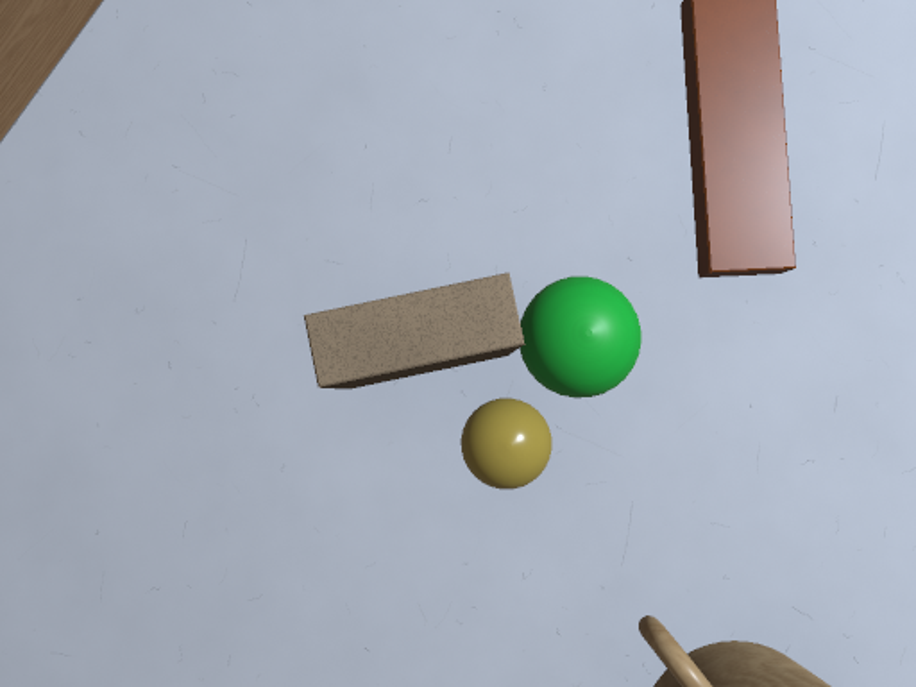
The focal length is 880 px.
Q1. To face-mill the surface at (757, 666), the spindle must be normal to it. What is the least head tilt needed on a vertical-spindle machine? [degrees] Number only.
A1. 89

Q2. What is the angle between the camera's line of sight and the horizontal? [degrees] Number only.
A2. 87

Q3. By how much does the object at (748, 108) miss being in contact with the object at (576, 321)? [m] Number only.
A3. 0.043

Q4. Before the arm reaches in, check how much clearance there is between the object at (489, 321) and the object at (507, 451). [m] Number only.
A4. 0.019

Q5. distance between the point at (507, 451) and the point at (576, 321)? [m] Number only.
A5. 0.066

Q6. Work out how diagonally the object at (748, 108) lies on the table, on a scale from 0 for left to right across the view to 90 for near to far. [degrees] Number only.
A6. 87

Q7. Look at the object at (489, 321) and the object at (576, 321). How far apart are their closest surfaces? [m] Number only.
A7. 0.004

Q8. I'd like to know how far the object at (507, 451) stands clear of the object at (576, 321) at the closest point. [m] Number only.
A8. 0.011

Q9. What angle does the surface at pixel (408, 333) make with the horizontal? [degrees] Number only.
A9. 0

